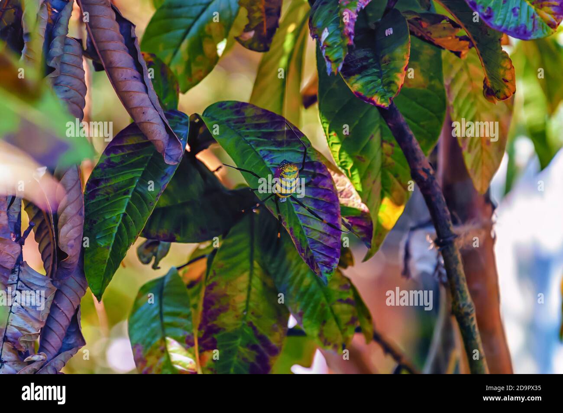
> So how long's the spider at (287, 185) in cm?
The span of the spider at (287, 185) along its longest direction is 6.7cm.
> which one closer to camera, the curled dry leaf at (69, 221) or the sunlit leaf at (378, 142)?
The curled dry leaf at (69, 221) and the sunlit leaf at (378, 142) differ in depth, and the closer of them is the curled dry leaf.
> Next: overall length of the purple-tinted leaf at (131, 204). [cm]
The span of the purple-tinted leaf at (131, 204) along its longest direction is 10.3cm.
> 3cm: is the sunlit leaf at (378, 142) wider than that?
Yes
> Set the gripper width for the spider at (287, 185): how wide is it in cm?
Width-wise, the spider at (287, 185) comes in at 4.1cm.
